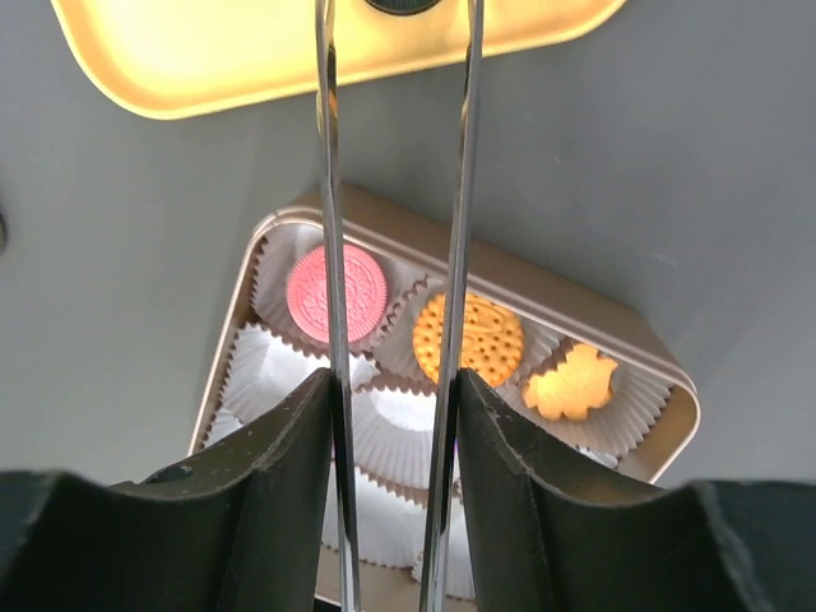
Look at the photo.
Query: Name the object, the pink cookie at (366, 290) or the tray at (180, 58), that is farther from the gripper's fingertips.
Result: The tray.
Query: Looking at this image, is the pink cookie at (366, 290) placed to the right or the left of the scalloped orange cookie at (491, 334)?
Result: Left.
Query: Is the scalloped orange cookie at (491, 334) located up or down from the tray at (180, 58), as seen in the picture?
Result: Down.
